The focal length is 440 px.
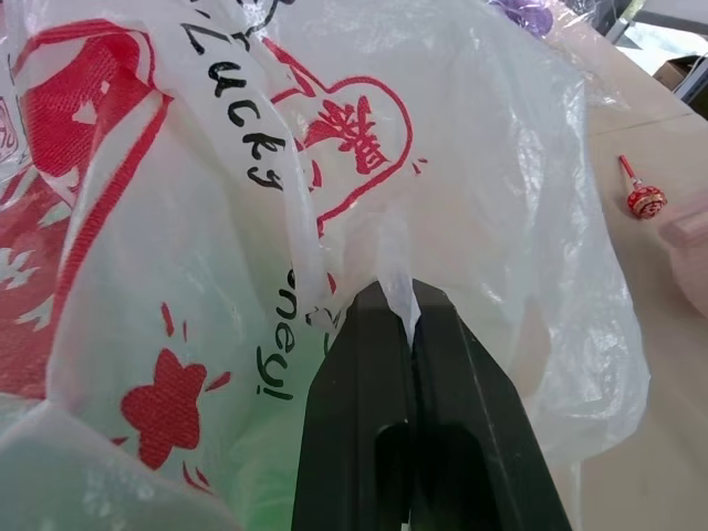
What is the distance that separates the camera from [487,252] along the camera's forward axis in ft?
0.39

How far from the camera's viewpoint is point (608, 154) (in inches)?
15.06

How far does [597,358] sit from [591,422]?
1.8cm

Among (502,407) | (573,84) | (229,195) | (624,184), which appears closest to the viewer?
(502,407)

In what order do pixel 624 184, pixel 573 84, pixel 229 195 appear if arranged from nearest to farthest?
pixel 229 195 → pixel 573 84 → pixel 624 184

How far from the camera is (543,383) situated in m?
0.12

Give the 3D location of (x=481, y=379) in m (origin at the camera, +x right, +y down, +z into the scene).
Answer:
(0.019, 0.017, 0.065)

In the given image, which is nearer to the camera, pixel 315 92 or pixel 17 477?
pixel 17 477

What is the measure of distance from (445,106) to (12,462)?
0.408 feet

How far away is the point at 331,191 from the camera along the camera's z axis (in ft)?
0.36

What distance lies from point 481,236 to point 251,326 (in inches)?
2.55

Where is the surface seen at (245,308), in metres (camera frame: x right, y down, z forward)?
(-0.024, 0.009, 0.096)

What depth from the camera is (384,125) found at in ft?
0.39

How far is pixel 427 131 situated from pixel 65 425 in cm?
10.7

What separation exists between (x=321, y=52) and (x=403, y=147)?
0.109 ft

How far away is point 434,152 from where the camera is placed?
12.2 centimetres

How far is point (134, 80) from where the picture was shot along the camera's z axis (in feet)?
0.27

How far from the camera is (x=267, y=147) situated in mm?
97

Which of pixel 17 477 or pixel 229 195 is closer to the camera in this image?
pixel 17 477

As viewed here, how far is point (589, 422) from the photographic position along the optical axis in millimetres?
122

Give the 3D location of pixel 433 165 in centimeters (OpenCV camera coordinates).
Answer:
(2.2, -2.9, 12.2)

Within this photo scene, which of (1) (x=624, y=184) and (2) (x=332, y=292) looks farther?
(1) (x=624, y=184)
